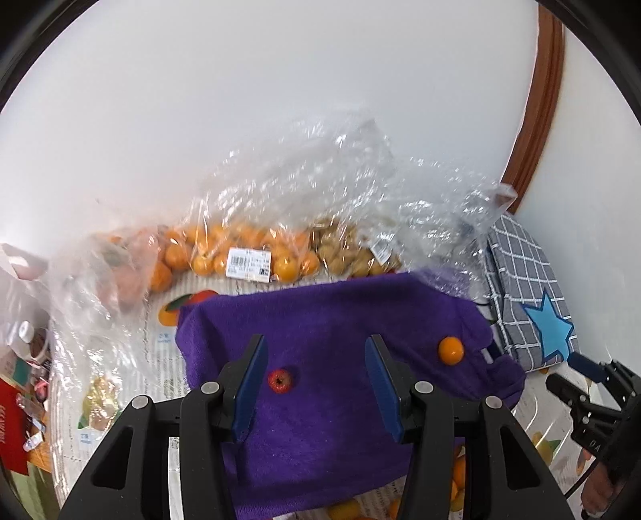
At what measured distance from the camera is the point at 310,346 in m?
0.256

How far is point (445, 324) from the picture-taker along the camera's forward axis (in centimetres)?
28.9

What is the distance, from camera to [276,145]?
0.890 feet

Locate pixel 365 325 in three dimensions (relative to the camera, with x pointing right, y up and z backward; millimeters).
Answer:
(57, -55, -280)

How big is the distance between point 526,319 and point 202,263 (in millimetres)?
494

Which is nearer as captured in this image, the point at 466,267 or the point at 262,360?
the point at 262,360

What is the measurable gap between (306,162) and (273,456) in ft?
1.106

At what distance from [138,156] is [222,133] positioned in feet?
0.411

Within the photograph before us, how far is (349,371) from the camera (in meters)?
0.240

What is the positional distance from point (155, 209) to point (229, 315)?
8.69 inches

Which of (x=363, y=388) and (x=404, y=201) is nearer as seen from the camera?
(x=363, y=388)

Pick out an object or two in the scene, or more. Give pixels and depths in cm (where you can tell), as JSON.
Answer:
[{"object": "small orange fruit", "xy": [451, 350], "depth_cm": 23.9}, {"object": "blue star", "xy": [553, 327]}, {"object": "purple cloth", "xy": [329, 360], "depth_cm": 24.6}, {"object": "small red fruit", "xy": [279, 380], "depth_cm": 21.2}]

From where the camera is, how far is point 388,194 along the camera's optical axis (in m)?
0.304

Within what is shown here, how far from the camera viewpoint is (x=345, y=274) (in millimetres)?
326

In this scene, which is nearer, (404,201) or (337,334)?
(337,334)

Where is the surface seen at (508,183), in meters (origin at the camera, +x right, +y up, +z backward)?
(0.504, 0.248, -0.469)

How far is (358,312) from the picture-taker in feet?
0.947

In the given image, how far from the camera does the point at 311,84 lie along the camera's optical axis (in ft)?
0.837
